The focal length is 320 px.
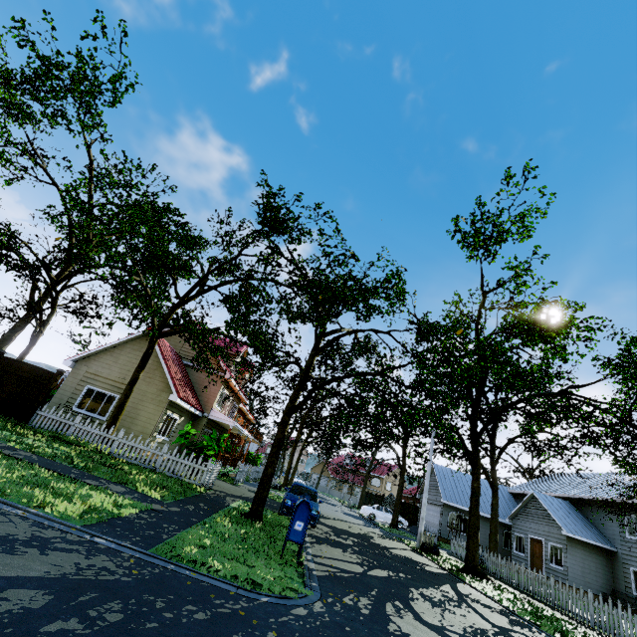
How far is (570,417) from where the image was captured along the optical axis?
56.6 feet

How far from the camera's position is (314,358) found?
493 inches

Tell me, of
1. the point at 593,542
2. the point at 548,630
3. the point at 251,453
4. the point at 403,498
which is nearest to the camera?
the point at 548,630

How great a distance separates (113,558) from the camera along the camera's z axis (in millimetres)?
4625

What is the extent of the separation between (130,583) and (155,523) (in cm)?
318

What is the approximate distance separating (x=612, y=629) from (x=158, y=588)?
52.1 feet

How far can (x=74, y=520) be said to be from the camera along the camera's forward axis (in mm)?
5559

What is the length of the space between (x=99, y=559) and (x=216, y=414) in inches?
740

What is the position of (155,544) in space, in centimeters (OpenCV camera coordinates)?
(-289, 403, 566)

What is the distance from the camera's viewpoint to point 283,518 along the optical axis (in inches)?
512

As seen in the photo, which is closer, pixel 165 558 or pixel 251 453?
pixel 165 558

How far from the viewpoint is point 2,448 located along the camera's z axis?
8633mm

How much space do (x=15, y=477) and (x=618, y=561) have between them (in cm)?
3222

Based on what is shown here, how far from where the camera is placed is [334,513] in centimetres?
2548

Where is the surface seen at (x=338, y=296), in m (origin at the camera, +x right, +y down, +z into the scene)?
(0.75, -0.83, 11.77)

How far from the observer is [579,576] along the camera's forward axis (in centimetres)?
2080

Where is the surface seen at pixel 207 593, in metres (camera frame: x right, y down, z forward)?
(-1.57, 3.90, 4.51)

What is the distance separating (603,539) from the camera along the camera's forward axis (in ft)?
71.3

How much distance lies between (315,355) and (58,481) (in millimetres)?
8189

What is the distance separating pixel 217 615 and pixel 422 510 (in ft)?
63.7

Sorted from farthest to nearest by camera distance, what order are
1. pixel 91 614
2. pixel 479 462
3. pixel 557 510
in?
pixel 557 510, pixel 479 462, pixel 91 614

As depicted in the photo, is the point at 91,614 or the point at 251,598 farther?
the point at 251,598

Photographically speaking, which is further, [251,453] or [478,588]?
[251,453]
